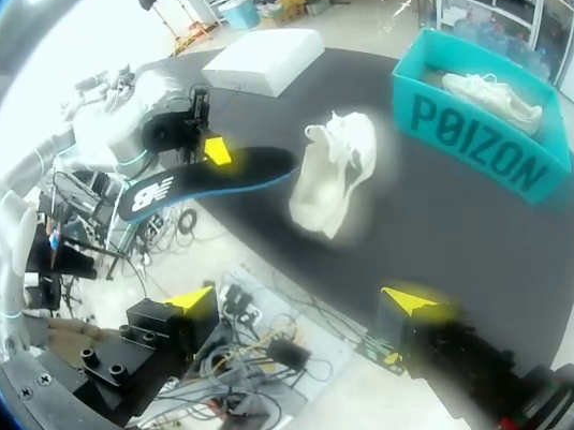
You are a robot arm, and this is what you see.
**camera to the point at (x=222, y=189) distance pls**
0.25 metres

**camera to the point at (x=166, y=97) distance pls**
0.33 metres

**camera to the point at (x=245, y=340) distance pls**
1.03 metres

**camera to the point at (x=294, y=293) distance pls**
1.08 metres

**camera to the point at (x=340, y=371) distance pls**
0.91 metres

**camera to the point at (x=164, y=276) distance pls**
1.54 metres

